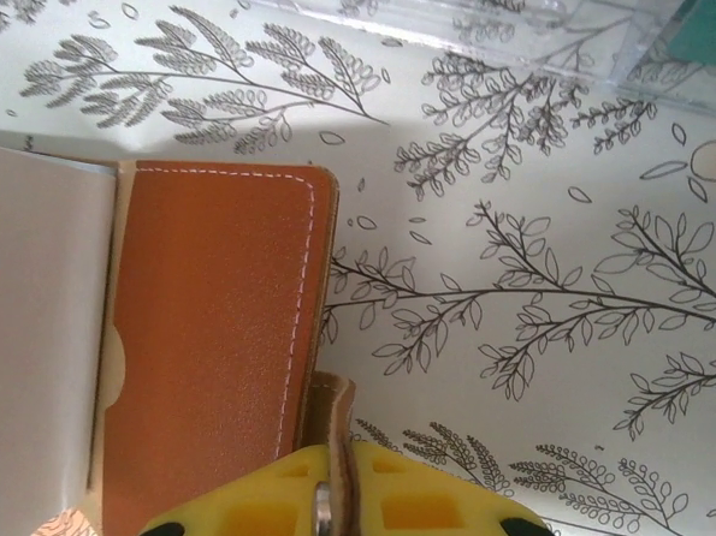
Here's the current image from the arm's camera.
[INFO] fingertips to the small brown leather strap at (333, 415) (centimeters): 1
